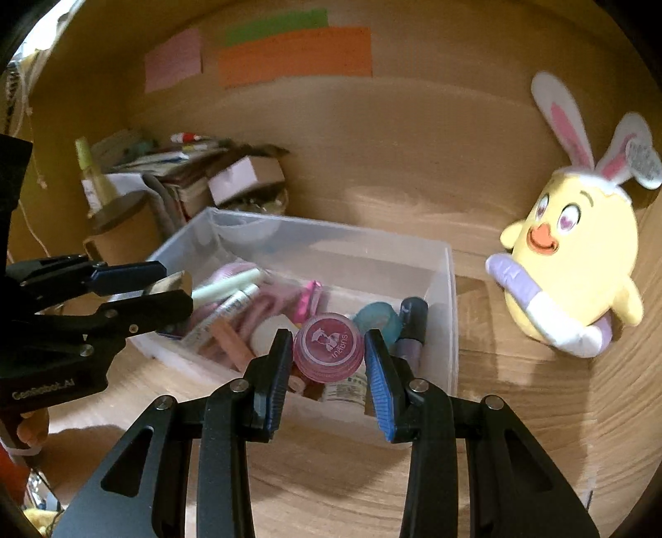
Taking pixel [471, 368] as the reference, pixel [517, 183] is farther away by 1.4 inches.
Of pixel [490, 378] and pixel [227, 136], the one farther from the camera is pixel [227, 136].
For pixel [494, 147] versus pixel [217, 190], closer to the camera is pixel [494, 147].
In this image, the depth of pixel [245, 90] is roughly 10.3 inches.
Taking depth into account, pixel [471, 368] and pixel [494, 147] are 9.3 inches apart.
